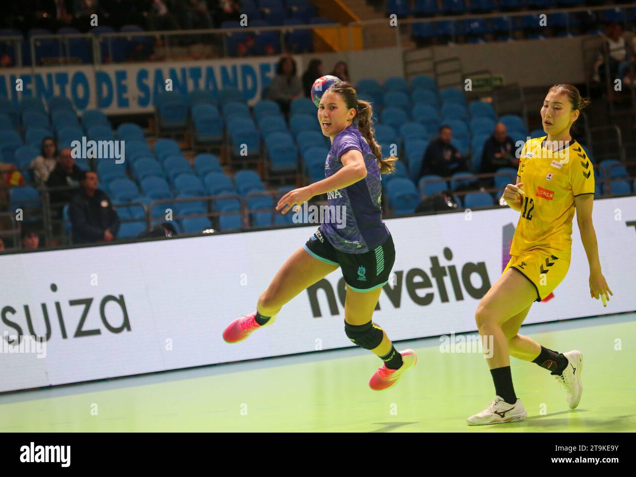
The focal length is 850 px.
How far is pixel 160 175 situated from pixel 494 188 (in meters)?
5.40

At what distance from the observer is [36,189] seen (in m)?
12.3

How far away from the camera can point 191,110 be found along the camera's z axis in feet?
49.5

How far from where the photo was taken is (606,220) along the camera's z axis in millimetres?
10588

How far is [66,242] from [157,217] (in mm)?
1346

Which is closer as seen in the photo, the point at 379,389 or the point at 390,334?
the point at 379,389

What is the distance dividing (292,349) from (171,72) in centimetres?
811

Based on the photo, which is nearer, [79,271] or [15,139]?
[79,271]

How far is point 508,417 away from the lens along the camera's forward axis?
5279 mm

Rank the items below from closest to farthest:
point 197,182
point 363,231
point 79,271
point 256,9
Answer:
point 363,231, point 79,271, point 197,182, point 256,9

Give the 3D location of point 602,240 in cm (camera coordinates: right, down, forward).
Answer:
(355, 2, 1053)

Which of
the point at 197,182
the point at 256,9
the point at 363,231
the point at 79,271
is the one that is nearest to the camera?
the point at 363,231

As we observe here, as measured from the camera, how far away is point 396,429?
526 cm

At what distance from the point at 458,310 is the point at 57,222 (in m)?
5.74

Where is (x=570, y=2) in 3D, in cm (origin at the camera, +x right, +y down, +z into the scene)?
(620, -580, 2077)

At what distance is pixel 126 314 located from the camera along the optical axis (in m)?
8.50

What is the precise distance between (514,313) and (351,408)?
5.10ft

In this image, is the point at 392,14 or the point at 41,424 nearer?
the point at 41,424

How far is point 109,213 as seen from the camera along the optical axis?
36.4ft

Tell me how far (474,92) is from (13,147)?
30.4 feet

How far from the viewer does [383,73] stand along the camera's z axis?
1764cm

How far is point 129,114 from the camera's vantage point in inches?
612
